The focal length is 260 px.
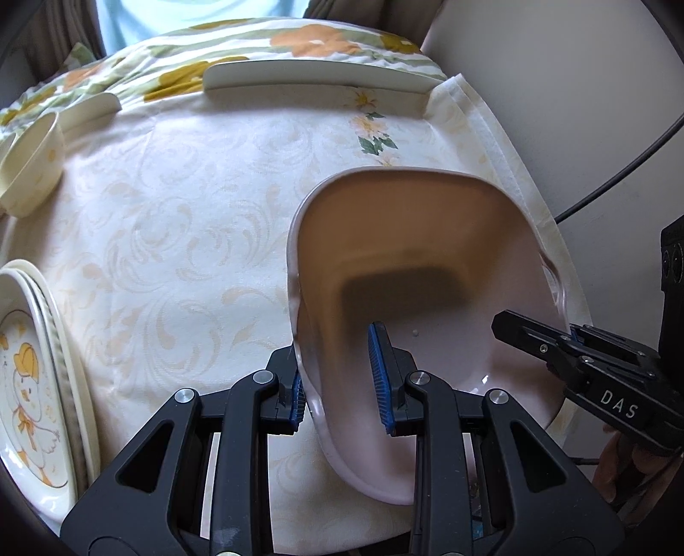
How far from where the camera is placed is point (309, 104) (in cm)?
23.1

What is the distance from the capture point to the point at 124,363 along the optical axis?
0.12 meters

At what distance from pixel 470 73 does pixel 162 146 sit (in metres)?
1.22

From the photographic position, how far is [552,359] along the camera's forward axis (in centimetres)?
10.2

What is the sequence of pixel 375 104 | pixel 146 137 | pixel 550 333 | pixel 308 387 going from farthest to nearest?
pixel 375 104, pixel 146 137, pixel 550 333, pixel 308 387

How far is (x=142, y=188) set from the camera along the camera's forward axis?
0.16m

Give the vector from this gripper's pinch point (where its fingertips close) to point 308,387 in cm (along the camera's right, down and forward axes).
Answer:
(-1.0, 0.6, -5.1)

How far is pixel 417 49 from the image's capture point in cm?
83.7

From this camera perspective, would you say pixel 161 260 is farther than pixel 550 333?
Yes

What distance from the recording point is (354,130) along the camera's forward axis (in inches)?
9.05

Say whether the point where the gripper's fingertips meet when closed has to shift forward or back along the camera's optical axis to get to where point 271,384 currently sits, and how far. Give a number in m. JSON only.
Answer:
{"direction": "back", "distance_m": 0.055}

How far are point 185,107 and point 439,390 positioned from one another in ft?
1.00

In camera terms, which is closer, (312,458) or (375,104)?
(312,458)

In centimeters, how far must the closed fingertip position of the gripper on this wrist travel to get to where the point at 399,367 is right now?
4.9

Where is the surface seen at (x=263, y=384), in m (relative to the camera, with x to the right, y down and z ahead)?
(-0.024, 0.038, 0.075)

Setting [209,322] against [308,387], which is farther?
[209,322]

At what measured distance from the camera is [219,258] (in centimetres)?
15.9

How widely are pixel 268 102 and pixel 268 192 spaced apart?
118mm

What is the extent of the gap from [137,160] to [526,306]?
0.33 meters

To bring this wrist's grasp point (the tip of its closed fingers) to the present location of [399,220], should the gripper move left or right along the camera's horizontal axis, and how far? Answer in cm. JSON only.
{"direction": "right", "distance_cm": 3.6}

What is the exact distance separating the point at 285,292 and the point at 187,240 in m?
0.08

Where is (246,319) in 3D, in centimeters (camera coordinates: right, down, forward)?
(-5.7, 3.3, 14.9)

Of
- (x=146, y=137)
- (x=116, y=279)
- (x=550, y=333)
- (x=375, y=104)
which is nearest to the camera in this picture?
(x=550, y=333)

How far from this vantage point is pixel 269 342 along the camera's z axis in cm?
14.7

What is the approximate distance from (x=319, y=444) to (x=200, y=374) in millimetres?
81

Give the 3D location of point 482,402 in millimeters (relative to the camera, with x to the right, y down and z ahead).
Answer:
(45, 44, 67)

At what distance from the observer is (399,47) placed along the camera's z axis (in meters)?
0.80
